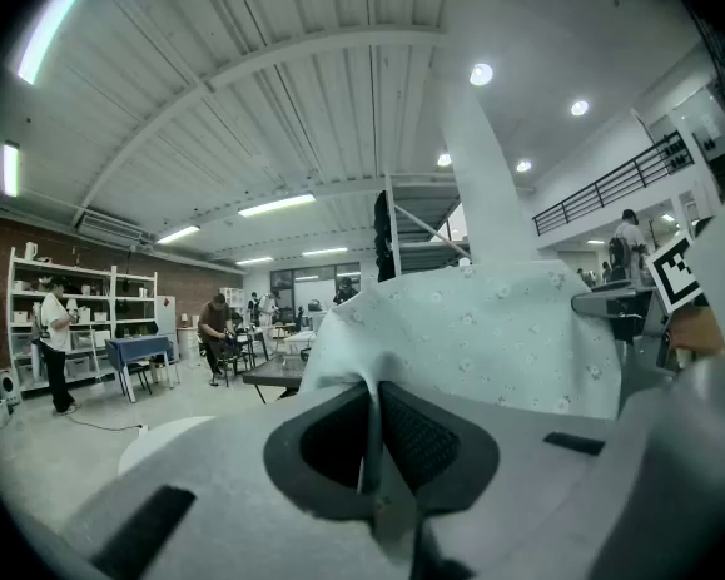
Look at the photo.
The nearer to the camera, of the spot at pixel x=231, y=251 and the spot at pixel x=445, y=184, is the spot at pixel x=445, y=184.
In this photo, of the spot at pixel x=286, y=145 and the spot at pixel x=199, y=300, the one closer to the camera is the spot at pixel x=286, y=145.
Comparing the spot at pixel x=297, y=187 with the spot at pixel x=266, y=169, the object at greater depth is the spot at pixel x=297, y=187.
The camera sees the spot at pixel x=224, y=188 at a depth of 2.31 m.
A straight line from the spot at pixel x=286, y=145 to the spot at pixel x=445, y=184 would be 1.83 m long.
